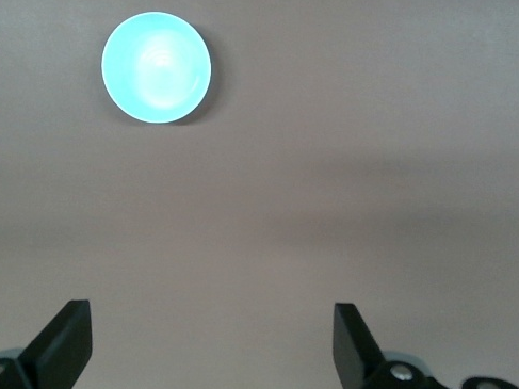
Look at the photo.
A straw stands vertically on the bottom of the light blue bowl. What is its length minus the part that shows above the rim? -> around 0.030m
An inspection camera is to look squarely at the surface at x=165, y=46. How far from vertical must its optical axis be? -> around 7°
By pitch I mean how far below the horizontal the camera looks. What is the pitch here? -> around 75°
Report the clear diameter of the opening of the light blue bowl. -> around 0.112m
